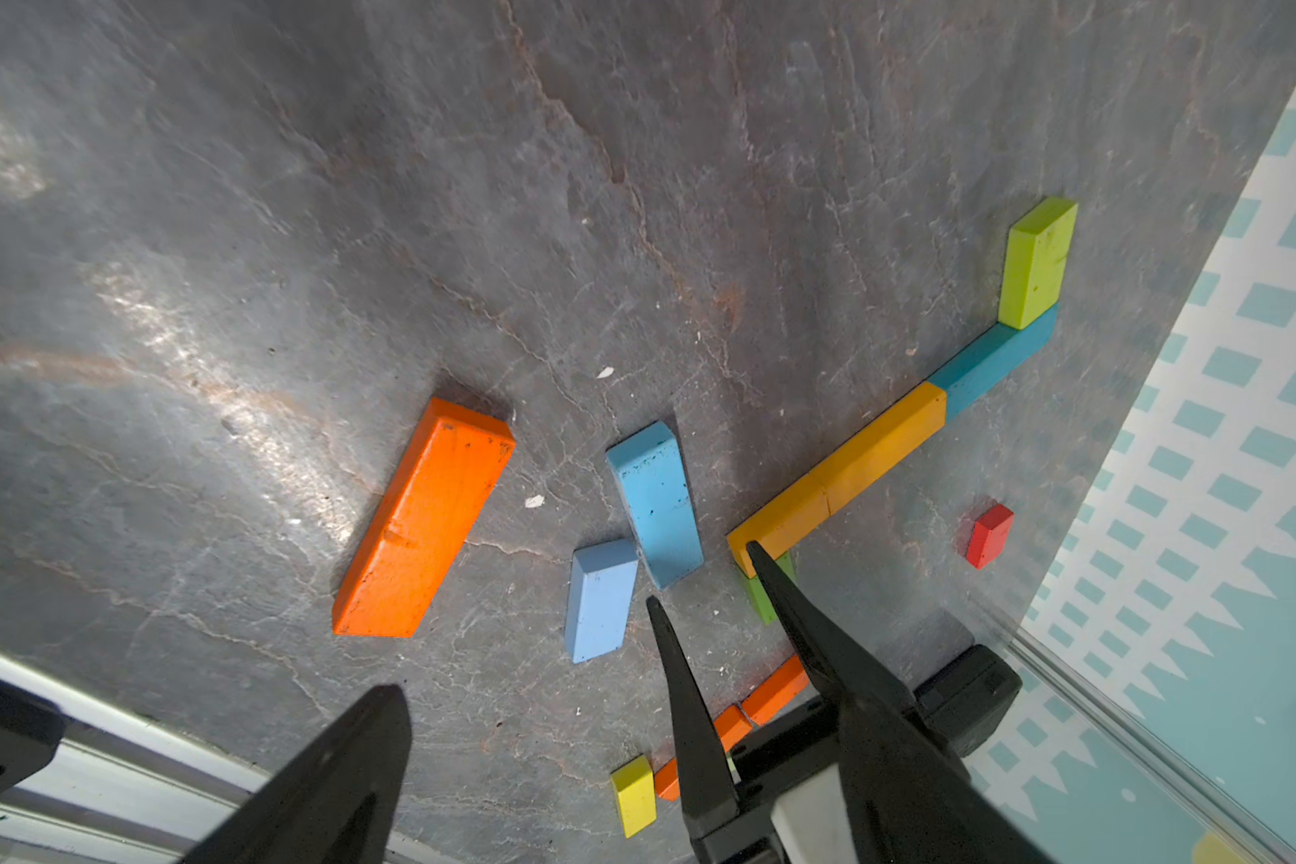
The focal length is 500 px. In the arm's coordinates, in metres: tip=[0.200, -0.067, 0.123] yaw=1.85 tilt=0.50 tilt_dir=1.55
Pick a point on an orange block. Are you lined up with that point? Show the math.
Orange block: pixel (460, 445)
Spot straight below the gripper: (483, 438)
Error right in the image ≈ -0.008 m
Error up in the image ≈ -0.001 m
Image right, in the arm's axes = (cos(yaw), sin(yaw)) = (cos(1.85), sin(1.85)) = (-0.276, 0.961)
Image up, in the arm's axes = (-sin(yaw), cos(yaw)) = (-0.961, -0.276)
Move = error right × image right + error up × image up = -0.008 × (-0.276, 0.961) + (-0.001) × (-0.961, -0.276) = (0.003, -0.007) m
Target = tip + move = (0.200, -0.067) + (0.003, -0.007) = (0.203, -0.074) m
Distance to move = √(0.003² + (-0.007)²) = 0.008 m
Lined up (within 0.02 m)? 0.008 < 0.02, so yes
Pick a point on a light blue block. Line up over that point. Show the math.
Light blue block: pixel (645, 461)
Spot straight below the gripper: (483, 438)
Error right in the image ≈ 0.063 m
Error up in the image ≈ -0.032 m
Image right, in the arm's axes = (cos(yaw), sin(yaw)) = (cos(1.85), sin(1.85)) = (-0.276, 0.961)
Image up, in the arm's axes = (-sin(yaw), cos(yaw)) = (-0.961, -0.276)
Move = error right × image right + error up × image up = 0.063 × (-0.276, 0.961) + (-0.032) × (-0.961, -0.276) = (0.013, 0.069) m
Target = tip + move = (0.200, -0.067) + (0.013, 0.069) = (0.213, 0.002) m
Distance to move = √(0.013² + 0.069²) = 0.070 m
Lined up before the move (within 0.02 m)? 0.070 ≥ 0.02, so no
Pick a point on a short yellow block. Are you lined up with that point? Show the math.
Short yellow block: pixel (635, 774)
Spot straight below the gripper: (483, 438)
Error right in the image ≈ 0.063 m
Error up in the image ≈ -0.306 m
Image right, in the arm's axes = (cos(yaw), sin(yaw)) = (cos(1.85), sin(1.85)) = (-0.276, 0.961)
Image up, in the arm's axes = (-sin(yaw), cos(yaw)) = (-0.961, -0.276)
Move = error right × image right + error up × image up = 0.063 × (-0.276, 0.961) + (-0.306) × (-0.961, -0.276) = (0.277, 0.145) m
Target = tip + move = (0.200, -0.067) + (0.277, 0.145) = (0.477, 0.078) m
Distance to move = √(0.277² + 0.145²) = 0.313 m
Lined up (within 0.02 m)? 0.313 ≥ 0.02, so no
